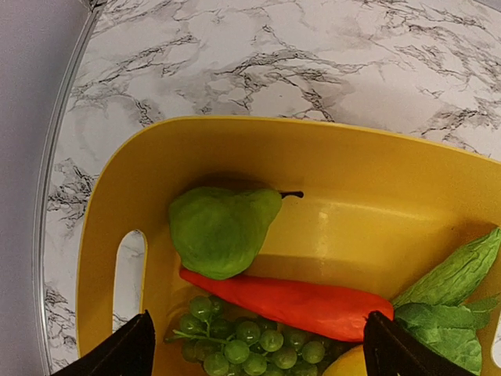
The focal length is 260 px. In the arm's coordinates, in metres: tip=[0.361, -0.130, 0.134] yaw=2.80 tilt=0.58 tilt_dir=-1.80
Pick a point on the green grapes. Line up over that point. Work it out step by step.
Green grapes: at (250, 345)
Where the gripper would land: (268, 282)
Offset right in the picture ≈ -0.014 m
Offset up in the picture ≈ -0.048 m
Picture right, in the arm's axes = (cos(yaw), sin(yaw)) = (cos(2.80), sin(2.80)) = (-0.942, 0.335)
Picture up, in the arm's axes = (-sin(yaw), cos(yaw)) = (-0.335, -0.942)
Move = offset right × picture right + offset up × picture up = -0.014 × (-0.942, 0.335) + (-0.048) × (-0.335, -0.942) = (0.029, 0.041) m
Target = tip + move = (0.361, -0.130) + (0.029, 0.041) = (0.390, -0.089) m
Distance to move = √(0.029² + 0.041²) = 0.050 m
Lined up before the move (within 0.02 m)? 0.050 ≥ 0.02, so no
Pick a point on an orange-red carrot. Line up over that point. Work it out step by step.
Orange-red carrot: at (290, 302)
Where the gripper would land: (268, 282)
Offset right in the picture ≈ 0.016 m
Offset up in the picture ≈ -0.013 m
Picture right, in the arm's axes = (cos(yaw), sin(yaw)) = (cos(2.80), sin(2.80)) = (-0.942, 0.335)
Picture up, in the arm's axes = (-sin(yaw), cos(yaw)) = (-0.335, -0.942)
Move = offset right × picture right + offset up × picture up = 0.016 × (-0.942, 0.335) + (-0.013) × (-0.335, -0.942) = (-0.011, 0.018) m
Target = tip + move = (0.361, -0.130) + (-0.011, 0.018) = (0.350, -0.112) m
Distance to move = √((-0.011)² + 0.018²) = 0.021 m
Lined up before the move (within 0.02 m)? 0.021 ≥ 0.02, so no
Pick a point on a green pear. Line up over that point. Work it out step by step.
Green pear: at (219, 232)
Where the gripper would land: (268, 282)
Offset right in the picture ≈ -0.028 m
Offset up in the picture ≈ 0.039 m
Picture right, in the arm's axes = (cos(yaw), sin(yaw)) = (cos(2.80), sin(2.80)) = (-0.942, 0.335)
Picture up, in the arm's axes = (-sin(yaw), cos(yaw)) = (-0.335, -0.942)
Move = offset right × picture right + offset up × picture up = -0.028 × (-0.942, 0.335) + 0.039 × (-0.335, -0.942) = (0.013, -0.046) m
Target = tip + move = (0.361, -0.130) + (0.013, -0.046) = (0.374, -0.176) m
Distance to move = √(0.013² + (-0.046)²) = 0.048 m
Lined up before the move (within 0.02 m)? 0.048 ≥ 0.02, so no
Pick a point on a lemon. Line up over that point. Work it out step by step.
Lemon: at (352, 365)
Where the gripper would land: (268, 282)
Offset right in the picture ≈ 0.060 m
Offset up in the picture ≈ -0.058 m
Picture right, in the arm's axes = (cos(yaw), sin(yaw)) = (cos(2.80), sin(2.80)) = (-0.942, 0.335)
Picture up, in the arm's axes = (-sin(yaw), cos(yaw)) = (-0.335, -0.942)
Move = offset right × picture right + offset up × picture up = 0.060 × (-0.942, 0.335) + (-0.058) × (-0.335, -0.942) = (-0.037, 0.075) m
Target = tip + move = (0.361, -0.130) + (-0.037, 0.075) = (0.324, -0.055) m
Distance to move = √((-0.037)² + 0.075²) = 0.084 m
Lined up before the move (within 0.02 m)? 0.084 ≥ 0.02, so no
